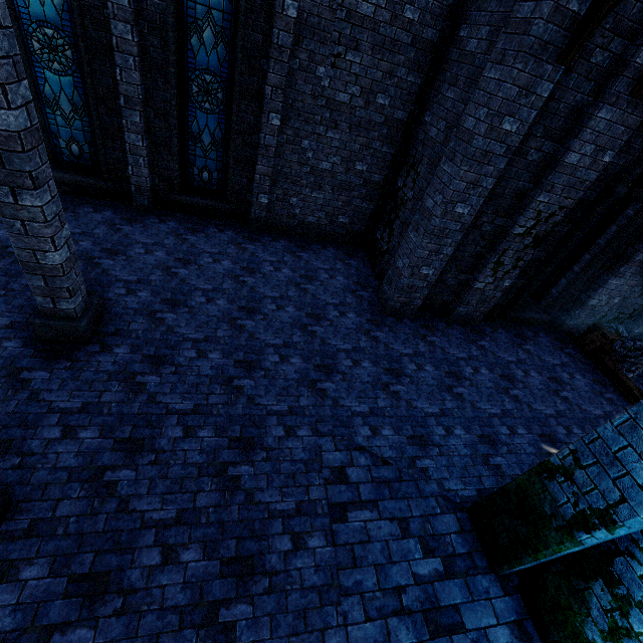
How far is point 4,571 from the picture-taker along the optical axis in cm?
324

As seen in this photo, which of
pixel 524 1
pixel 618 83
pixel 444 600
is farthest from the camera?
pixel 618 83

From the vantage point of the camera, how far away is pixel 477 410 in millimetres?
6551

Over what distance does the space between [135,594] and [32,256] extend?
4.21m

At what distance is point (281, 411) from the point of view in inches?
211

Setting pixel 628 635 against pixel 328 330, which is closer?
pixel 628 635

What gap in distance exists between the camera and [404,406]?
20.1ft

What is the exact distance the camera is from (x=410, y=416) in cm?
599

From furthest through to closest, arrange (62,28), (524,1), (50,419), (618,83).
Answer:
(62,28) → (618,83) → (524,1) → (50,419)

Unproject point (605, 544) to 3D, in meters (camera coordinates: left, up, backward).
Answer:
(-3.03, -2.38, -3.43)

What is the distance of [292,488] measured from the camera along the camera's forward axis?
452 centimetres

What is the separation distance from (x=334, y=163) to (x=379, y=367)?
5553mm

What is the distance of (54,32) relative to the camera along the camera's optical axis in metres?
6.47

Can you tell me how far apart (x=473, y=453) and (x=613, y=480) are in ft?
8.88

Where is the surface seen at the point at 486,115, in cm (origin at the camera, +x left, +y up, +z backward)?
(-272, 340, -529)

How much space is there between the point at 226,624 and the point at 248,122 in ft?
30.2

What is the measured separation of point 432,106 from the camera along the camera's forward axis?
7.39m

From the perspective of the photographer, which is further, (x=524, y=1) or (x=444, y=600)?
(x=524, y=1)

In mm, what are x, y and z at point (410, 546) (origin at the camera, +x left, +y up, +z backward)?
(-1215, -3069, -4395)

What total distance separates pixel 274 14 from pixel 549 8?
4859 mm

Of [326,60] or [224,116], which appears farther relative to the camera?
[224,116]

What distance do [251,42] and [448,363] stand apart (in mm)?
8182

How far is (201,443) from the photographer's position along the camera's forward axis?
465 centimetres
